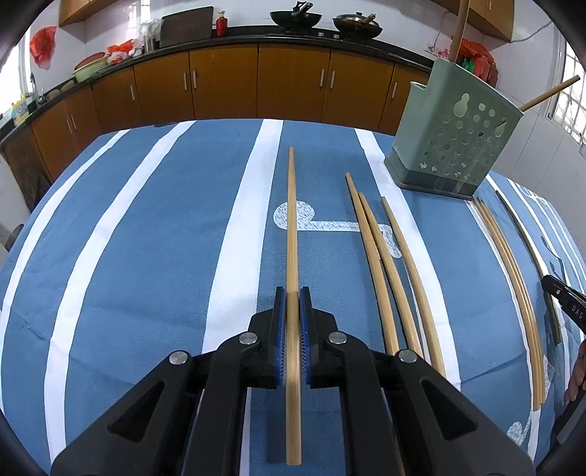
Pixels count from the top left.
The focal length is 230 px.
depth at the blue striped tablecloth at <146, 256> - 138 mm
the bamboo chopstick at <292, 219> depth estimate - 162 mm
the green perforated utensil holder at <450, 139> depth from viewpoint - 164 mm
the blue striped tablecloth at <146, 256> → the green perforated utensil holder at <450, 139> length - 281 mm
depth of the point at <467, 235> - 181 mm
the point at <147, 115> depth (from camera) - 1043 mm
